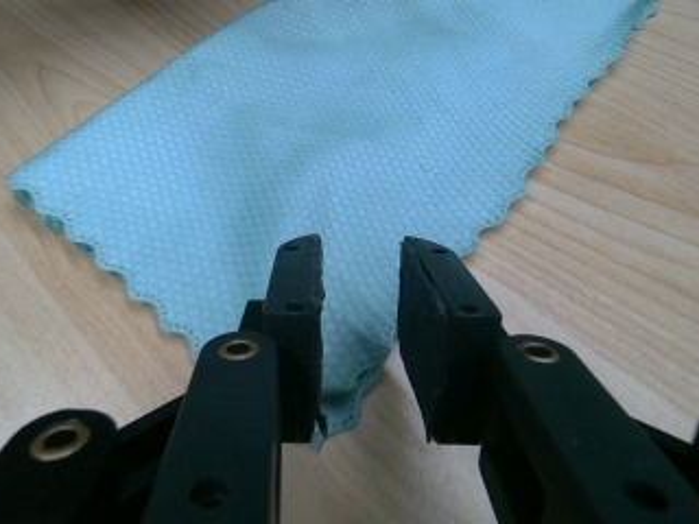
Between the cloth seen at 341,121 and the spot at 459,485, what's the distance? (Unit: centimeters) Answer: 11.8
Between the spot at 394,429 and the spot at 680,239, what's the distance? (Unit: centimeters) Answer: 10.5
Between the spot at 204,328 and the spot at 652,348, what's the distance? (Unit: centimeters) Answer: 11.4
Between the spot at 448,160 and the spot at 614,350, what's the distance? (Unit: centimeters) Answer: 7.4
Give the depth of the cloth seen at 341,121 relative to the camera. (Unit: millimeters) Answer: 164
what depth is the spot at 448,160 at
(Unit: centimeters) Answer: 15.8
